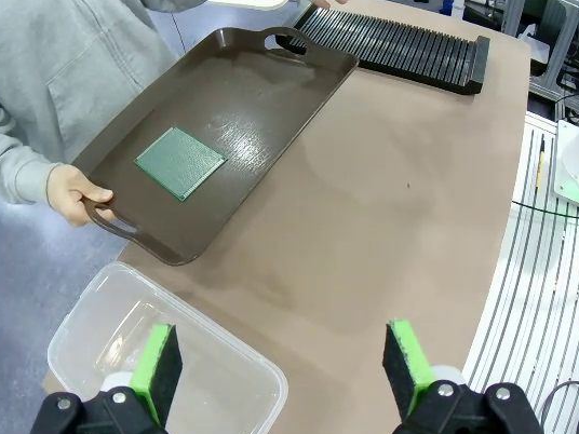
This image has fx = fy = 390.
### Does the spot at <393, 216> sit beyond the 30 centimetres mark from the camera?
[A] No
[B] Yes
[B]

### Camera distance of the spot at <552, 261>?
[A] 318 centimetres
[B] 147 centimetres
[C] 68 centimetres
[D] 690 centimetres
[C]

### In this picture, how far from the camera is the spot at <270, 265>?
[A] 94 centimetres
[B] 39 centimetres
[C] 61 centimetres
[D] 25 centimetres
[C]

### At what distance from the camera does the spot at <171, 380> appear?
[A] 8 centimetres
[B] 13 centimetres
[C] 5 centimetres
[B]

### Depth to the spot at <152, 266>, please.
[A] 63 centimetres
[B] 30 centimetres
[A]

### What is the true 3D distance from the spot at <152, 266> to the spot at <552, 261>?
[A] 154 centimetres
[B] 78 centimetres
[B]

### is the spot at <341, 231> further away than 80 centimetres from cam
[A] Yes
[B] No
[B]

